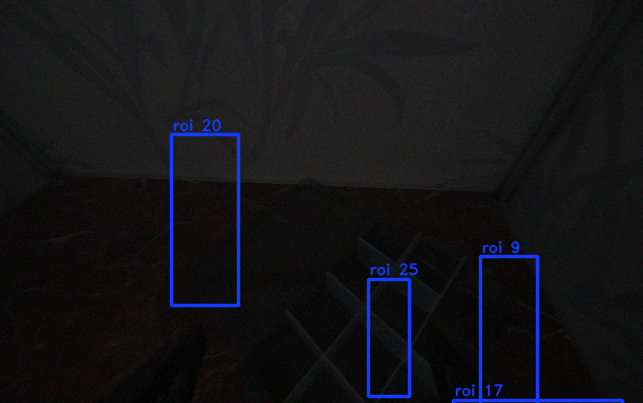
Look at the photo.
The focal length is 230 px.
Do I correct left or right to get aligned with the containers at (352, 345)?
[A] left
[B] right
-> B
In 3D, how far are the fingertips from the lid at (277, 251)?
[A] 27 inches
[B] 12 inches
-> B
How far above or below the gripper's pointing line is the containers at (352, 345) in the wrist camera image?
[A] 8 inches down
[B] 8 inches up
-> A
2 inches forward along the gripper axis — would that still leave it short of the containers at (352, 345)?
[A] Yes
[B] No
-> A
